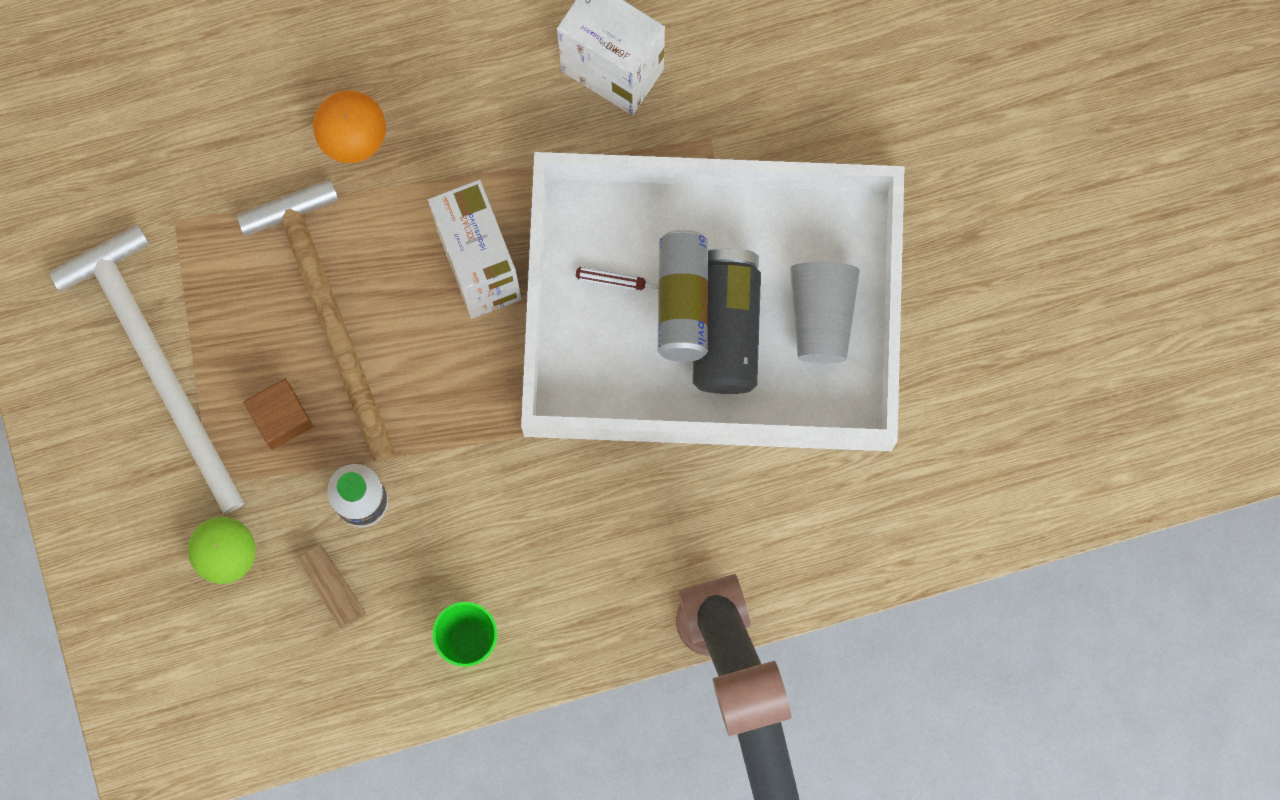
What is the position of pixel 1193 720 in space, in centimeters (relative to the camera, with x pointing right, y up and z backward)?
(72.8, -42.1, -377.6)

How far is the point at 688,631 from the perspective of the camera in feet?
10.036

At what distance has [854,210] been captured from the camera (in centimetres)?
316.7

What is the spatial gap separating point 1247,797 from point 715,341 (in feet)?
3.772

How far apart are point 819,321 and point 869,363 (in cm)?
9.6

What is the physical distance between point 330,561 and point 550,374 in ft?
1.029

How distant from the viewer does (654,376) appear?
3.136 meters

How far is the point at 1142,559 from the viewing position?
3.812 metres

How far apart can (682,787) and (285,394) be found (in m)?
0.957

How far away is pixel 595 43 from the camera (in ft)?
9.951

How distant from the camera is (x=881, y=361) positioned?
313.8 cm

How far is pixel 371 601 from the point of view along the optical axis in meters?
3.100

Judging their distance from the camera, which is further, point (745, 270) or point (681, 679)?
point (681, 679)

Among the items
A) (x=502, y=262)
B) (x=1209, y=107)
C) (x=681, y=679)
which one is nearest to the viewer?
(x=502, y=262)

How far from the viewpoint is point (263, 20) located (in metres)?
3.209

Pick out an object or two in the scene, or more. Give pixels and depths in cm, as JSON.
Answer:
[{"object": "can", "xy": [683, 296], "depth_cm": 304.4}, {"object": "block", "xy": [278, 414], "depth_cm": 307.9}]

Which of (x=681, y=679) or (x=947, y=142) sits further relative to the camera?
(x=681, y=679)

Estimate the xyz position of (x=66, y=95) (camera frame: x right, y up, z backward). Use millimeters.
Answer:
(-638, 339, -3195)
